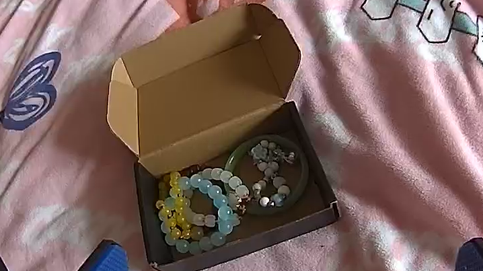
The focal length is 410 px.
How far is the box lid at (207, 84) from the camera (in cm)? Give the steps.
Actual span ≈ 18.0 cm
Edge pixels: (114, 131), (294, 41)
Span in the image = √((294 − 114)² + (131 − 41)²) = 201 px
Distance from the camera = focal length × actual span ÷ span in the image = 410 × 18.0 ÷ 201 = 36.7 cm
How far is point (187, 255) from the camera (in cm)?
32.4
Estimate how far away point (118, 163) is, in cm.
38.5
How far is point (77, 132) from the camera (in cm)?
40.9
